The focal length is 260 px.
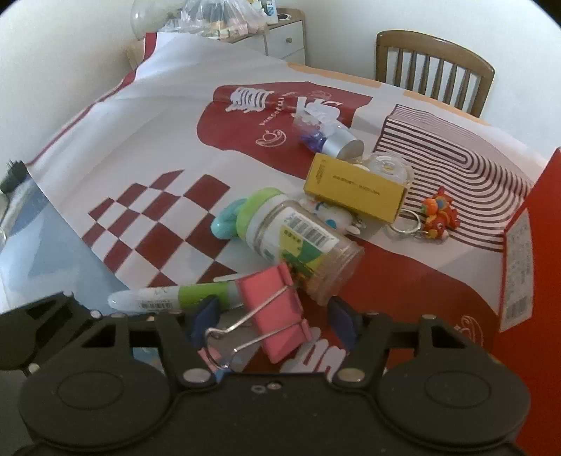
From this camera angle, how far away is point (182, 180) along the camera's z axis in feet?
0.811

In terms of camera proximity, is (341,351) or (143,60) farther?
(143,60)

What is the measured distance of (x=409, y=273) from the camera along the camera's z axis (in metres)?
0.173

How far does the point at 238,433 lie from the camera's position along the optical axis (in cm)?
3.9

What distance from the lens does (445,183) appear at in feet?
0.701

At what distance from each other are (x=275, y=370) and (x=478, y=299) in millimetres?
159

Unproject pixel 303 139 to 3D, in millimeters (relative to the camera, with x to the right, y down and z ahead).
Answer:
(28, -103, 252)

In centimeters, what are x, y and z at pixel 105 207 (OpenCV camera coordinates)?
(-19.6, -3.7, 25.4)

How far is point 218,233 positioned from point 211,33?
68.1 centimetres

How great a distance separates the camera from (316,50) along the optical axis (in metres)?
0.889

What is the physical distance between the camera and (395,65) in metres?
0.736

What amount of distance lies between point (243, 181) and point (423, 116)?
265mm

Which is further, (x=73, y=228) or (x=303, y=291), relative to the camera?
(x=73, y=228)

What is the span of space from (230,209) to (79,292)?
0.171 metres

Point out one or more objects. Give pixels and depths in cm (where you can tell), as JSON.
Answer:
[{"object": "green-capped jar", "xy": [298, 241], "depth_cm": 15.2}, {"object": "pink binder clip", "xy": [271, 309], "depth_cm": 13.3}, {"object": "green-and-white marker", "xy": [175, 298], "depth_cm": 16.4}, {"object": "red cardboard box", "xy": [526, 266]}, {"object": "orange keychain toy", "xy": [437, 214], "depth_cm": 18.8}, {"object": "yellow box", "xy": [354, 187], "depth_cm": 17.7}]

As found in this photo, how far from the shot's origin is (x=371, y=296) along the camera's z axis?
168 millimetres

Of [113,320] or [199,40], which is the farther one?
[199,40]

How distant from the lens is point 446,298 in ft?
0.516
